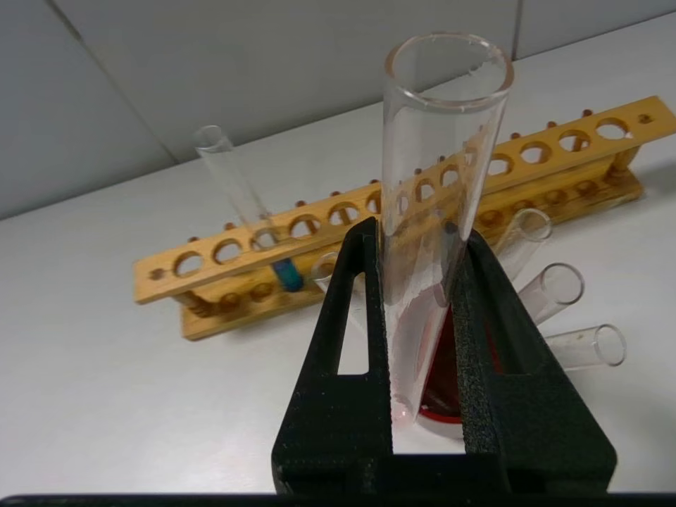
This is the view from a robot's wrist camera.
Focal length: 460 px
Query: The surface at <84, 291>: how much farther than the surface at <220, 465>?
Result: 118 mm.
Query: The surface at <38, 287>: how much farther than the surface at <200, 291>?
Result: 67 mm.
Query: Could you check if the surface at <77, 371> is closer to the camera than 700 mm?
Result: Yes.
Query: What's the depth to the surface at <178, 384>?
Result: 394 mm.
